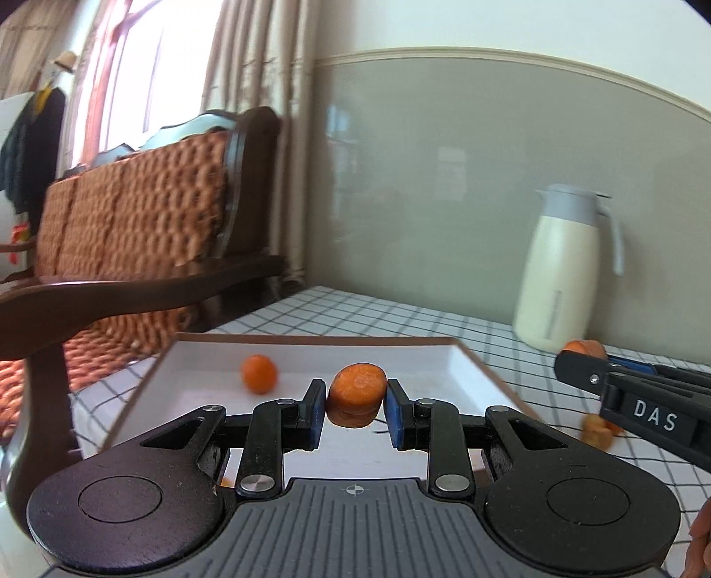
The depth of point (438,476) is 63 millimeters.
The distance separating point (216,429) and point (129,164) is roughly 1045 millimeters.
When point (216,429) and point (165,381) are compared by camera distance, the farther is point (165,381).
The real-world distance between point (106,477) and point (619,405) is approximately 160 millimeters.
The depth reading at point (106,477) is 50 millimeters.
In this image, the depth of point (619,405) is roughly 92 millimeters.
